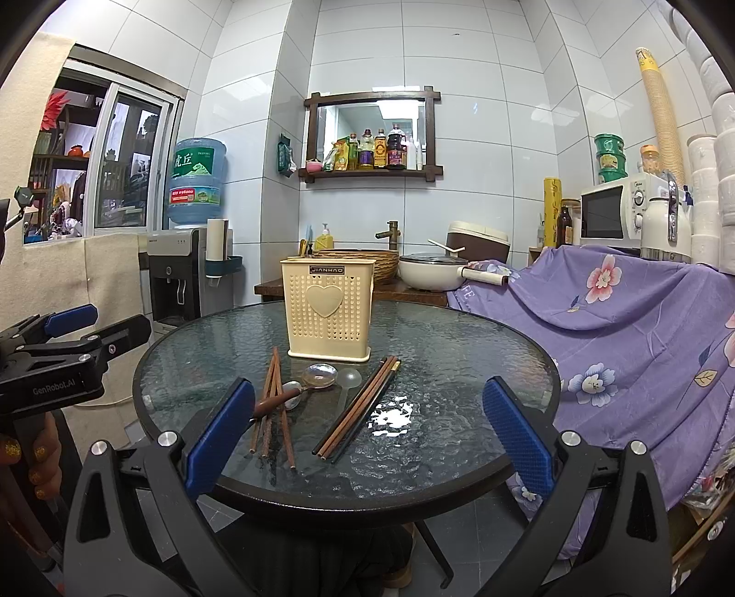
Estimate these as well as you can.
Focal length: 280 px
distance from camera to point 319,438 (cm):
25.2
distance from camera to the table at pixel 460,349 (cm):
49.8
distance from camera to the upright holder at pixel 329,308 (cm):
42.5
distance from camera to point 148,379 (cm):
31.5
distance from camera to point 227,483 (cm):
16.8
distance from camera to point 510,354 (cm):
46.6
